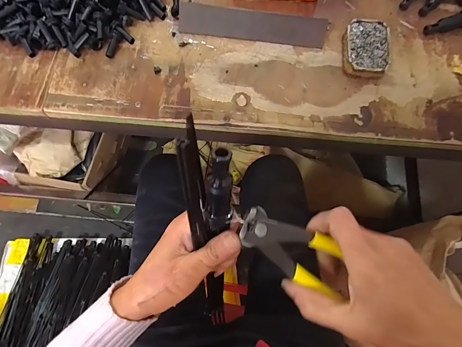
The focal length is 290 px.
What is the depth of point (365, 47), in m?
0.405
